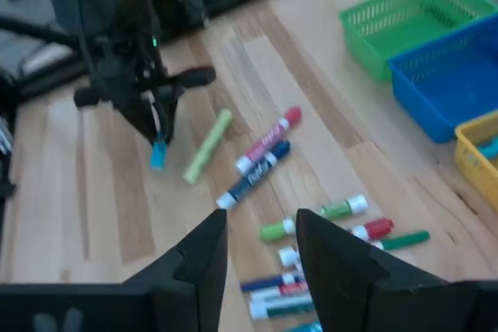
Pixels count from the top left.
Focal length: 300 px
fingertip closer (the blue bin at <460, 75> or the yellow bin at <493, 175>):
yellow bin
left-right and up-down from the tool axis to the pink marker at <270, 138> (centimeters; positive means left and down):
-3.7, 4.7
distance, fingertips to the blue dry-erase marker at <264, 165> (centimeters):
26.7
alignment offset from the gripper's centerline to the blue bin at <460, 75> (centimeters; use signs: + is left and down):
-28.1, -3.3
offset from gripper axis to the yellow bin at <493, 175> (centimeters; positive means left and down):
-22.5, 4.6
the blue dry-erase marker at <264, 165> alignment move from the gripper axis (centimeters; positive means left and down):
-2.7, 7.3
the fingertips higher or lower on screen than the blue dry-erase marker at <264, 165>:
lower
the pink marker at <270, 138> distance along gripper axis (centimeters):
28.3
